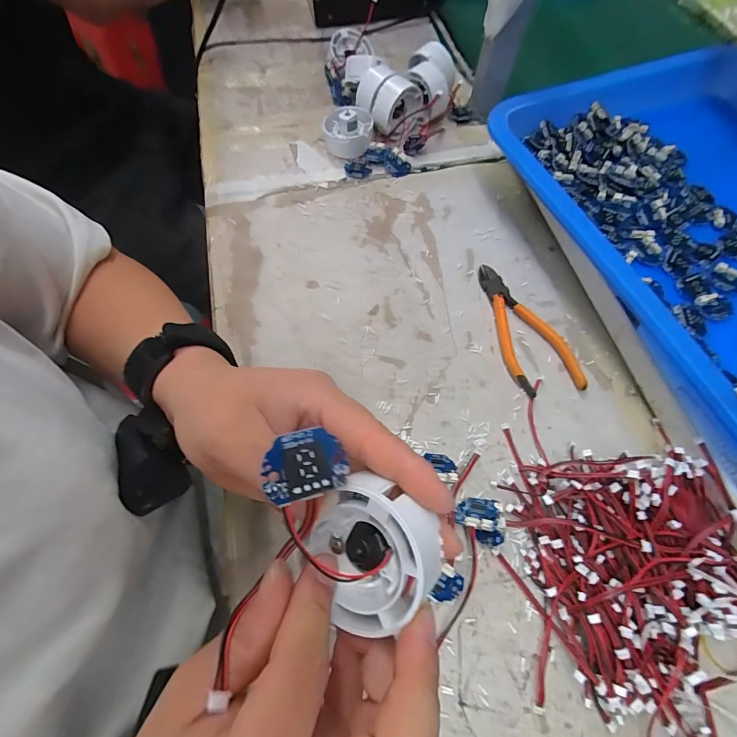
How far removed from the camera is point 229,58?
522mm

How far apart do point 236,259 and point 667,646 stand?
0.419 meters

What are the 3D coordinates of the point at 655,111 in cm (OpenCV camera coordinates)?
(29.6, -26.6, 40.8)

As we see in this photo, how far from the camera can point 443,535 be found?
149mm

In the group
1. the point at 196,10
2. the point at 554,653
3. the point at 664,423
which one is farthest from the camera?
the point at 196,10

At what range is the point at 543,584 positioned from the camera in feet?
0.809

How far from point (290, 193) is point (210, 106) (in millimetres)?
191

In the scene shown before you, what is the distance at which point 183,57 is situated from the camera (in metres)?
1.234

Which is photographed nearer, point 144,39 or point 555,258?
point 555,258

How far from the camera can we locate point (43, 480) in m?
0.166

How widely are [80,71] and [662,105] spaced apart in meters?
0.808

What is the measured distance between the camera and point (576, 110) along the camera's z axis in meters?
0.388

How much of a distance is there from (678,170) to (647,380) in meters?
0.220

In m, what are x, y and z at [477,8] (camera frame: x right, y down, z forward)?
(0.248, -0.823, 0.902)

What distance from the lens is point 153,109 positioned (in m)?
0.687

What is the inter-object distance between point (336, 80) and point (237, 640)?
57.5 cm

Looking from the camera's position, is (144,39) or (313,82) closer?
(313,82)

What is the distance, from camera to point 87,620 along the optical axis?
0.561 feet

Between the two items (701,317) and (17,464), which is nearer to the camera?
(17,464)

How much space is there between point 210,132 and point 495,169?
0.325 m

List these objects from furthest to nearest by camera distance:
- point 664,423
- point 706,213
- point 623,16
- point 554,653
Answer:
point 623,16 > point 706,213 > point 664,423 > point 554,653

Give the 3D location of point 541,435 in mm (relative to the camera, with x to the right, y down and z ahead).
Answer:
(132, 51, 301)

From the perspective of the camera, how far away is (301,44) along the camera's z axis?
0.539 metres
